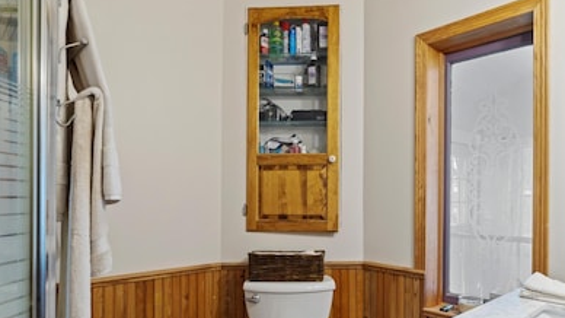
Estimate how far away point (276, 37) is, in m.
2.291
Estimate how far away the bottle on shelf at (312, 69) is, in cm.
231.2
